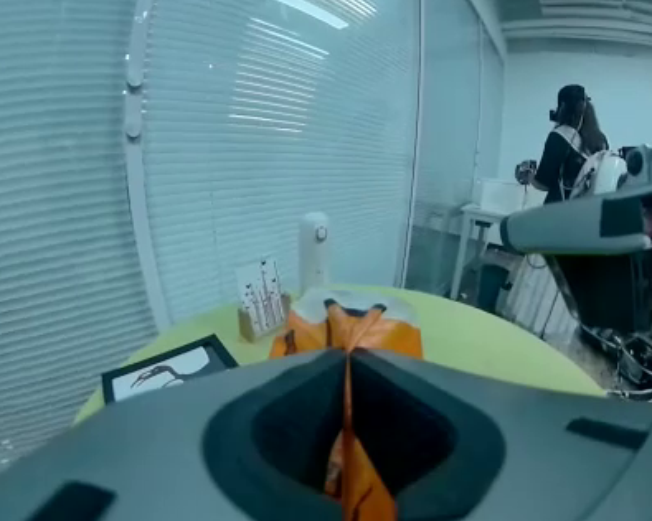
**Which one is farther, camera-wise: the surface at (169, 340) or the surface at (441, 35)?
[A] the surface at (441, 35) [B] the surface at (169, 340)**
[A] the surface at (441, 35)

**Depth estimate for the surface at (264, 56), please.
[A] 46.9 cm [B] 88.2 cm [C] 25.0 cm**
[A] 46.9 cm

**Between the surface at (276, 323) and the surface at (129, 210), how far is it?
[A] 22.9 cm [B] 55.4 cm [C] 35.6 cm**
[C] 35.6 cm

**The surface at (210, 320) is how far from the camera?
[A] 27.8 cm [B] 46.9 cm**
[B] 46.9 cm

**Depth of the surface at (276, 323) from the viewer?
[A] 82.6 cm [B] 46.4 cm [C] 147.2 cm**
[B] 46.4 cm

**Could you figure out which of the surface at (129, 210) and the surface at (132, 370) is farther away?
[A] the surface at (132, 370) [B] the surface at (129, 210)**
[B] the surface at (129, 210)

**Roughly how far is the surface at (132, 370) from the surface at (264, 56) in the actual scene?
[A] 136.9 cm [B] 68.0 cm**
[B] 68.0 cm

